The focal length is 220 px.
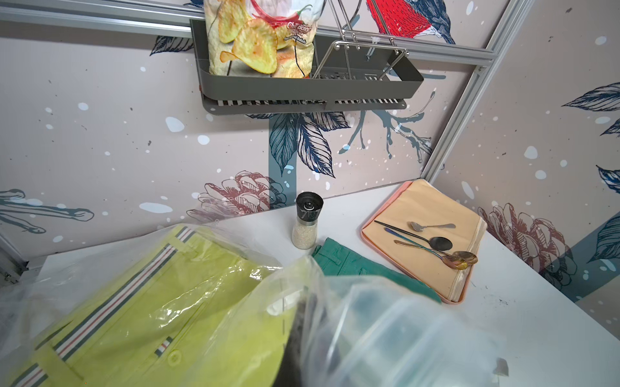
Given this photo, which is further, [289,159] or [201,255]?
[289,159]

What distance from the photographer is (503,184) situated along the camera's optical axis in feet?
2.240

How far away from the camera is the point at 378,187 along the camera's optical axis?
85.6cm

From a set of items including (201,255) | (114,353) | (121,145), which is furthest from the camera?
(121,145)

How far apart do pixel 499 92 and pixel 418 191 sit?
1.179 feet

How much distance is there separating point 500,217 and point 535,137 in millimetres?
245

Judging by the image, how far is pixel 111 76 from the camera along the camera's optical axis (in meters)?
0.369

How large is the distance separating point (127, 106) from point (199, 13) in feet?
0.693

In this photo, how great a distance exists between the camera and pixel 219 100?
1.080 ft

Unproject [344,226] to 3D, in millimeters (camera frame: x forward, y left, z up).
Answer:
(625, -103, -102)

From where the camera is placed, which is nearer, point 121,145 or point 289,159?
point 121,145

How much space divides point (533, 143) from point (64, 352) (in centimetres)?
100.8

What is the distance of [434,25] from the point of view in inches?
21.94

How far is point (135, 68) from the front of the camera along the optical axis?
1.234ft

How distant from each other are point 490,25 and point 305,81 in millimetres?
673

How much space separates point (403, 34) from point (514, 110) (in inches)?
15.91

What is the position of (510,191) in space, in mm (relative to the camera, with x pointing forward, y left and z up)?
(670, -624, -6)

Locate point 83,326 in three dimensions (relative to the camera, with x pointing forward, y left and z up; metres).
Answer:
(0.253, 0.263, -0.150)

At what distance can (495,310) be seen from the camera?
494 millimetres

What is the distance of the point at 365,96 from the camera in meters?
0.395

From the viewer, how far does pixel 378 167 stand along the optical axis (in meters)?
0.800

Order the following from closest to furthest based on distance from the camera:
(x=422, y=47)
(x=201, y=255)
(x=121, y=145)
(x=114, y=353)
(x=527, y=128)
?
(x=114, y=353)
(x=201, y=255)
(x=121, y=145)
(x=422, y=47)
(x=527, y=128)

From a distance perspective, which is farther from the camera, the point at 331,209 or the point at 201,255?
the point at 331,209
